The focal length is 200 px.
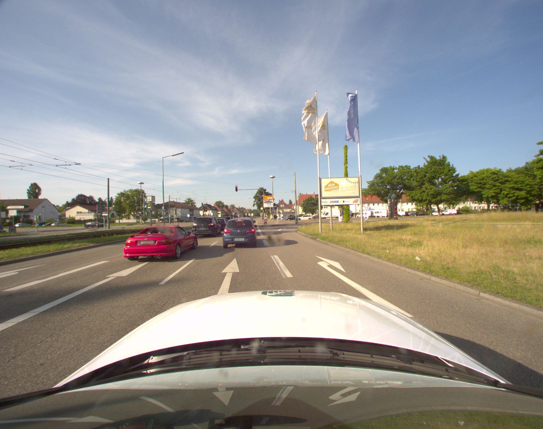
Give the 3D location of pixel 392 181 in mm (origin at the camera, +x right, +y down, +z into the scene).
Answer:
(28962, -7749, 50050)

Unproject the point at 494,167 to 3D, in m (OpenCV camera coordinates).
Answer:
(40.96, -8.45, 37.94)

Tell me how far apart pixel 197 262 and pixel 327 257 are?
4637 mm

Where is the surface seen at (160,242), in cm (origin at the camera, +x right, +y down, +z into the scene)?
(-395, 100, 700)

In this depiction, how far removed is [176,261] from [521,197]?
53.7 m

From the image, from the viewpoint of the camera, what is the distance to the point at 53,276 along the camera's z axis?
17.6 ft

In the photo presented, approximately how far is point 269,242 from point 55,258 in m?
9.16

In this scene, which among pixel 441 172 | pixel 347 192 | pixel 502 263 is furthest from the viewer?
pixel 441 172

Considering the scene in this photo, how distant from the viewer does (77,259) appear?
784 cm

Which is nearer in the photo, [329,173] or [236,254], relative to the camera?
[236,254]

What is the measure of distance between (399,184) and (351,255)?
54582mm

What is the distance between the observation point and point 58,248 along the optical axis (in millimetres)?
9464

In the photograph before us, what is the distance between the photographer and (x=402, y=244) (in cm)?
1028

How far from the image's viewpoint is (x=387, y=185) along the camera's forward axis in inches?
2173

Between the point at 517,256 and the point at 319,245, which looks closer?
the point at 517,256

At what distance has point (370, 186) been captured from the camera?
54.3 m

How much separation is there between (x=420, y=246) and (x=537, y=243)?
208 inches

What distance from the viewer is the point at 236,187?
39.8 metres

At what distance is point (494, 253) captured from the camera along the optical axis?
290 inches

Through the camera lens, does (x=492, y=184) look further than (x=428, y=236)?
Yes

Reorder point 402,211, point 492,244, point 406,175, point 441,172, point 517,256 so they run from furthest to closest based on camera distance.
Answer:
point 402,211
point 406,175
point 441,172
point 492,244
point 517,256

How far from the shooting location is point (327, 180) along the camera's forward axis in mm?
15790

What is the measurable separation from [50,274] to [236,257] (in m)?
5.18
